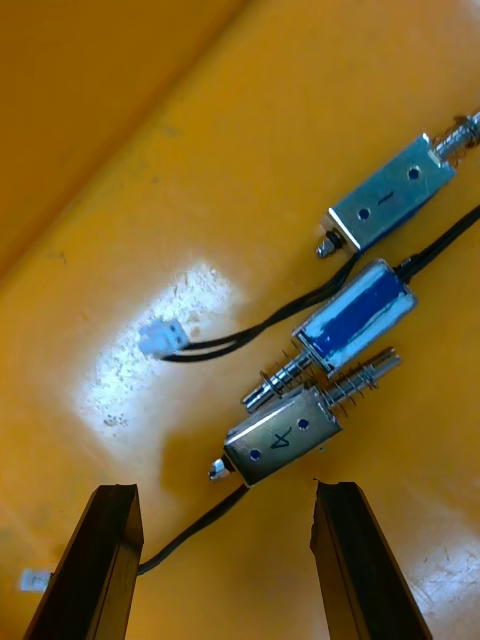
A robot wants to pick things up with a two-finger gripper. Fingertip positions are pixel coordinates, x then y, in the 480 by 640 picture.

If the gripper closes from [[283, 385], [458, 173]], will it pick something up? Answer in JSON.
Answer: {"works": false, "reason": "finger_hits_object"}

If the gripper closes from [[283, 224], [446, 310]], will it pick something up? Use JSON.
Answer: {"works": true}

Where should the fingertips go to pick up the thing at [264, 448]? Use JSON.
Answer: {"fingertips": [[245, 245], [445, 400]]}

